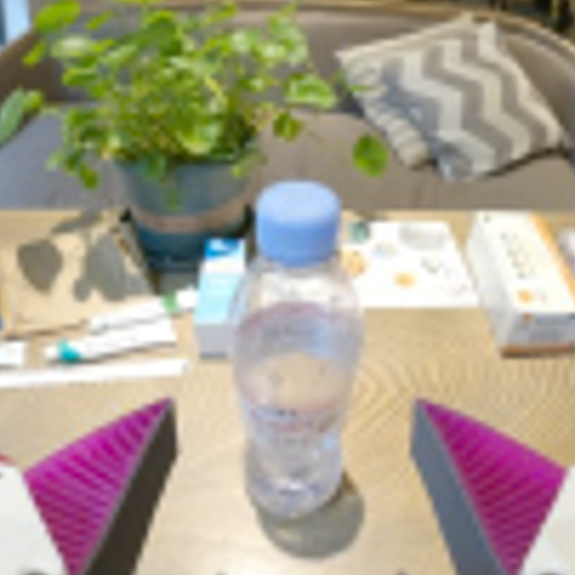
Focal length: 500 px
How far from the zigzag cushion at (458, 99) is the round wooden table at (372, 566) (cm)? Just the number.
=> 111.3
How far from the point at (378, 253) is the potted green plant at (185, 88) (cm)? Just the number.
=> 26.4
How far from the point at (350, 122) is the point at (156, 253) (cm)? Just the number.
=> 101.0
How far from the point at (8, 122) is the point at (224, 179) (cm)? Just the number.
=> 20.3
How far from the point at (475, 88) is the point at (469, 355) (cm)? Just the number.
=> 94.9
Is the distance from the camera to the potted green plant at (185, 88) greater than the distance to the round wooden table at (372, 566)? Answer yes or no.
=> Yes.
